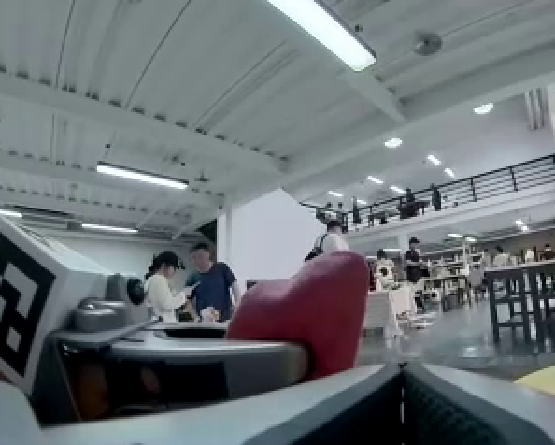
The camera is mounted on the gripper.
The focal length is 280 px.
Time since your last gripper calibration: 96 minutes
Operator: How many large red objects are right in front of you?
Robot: Just one
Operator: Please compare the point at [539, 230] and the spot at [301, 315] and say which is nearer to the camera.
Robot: The spot at [301, 315]
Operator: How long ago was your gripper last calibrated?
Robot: My gripper was last calibrated 96 minutes ago.
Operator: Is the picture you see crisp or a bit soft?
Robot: A bit soft and blurry
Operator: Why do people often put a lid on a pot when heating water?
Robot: A lid keeps the heat in, so the water boils faster.
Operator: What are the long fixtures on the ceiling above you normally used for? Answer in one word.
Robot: Lighting
